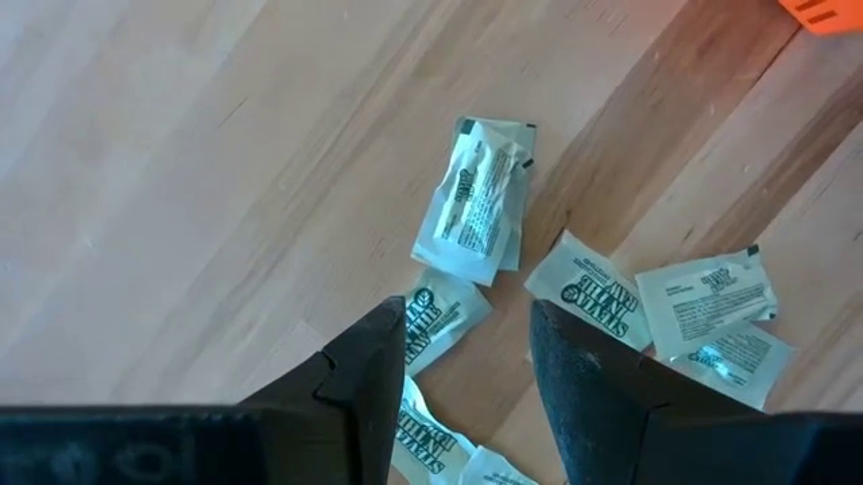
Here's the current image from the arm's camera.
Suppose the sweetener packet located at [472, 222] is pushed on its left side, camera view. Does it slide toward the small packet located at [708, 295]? Yes
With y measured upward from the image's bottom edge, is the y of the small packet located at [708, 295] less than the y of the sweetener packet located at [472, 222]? Yes
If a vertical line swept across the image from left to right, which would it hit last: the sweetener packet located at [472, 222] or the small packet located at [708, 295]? The small packet
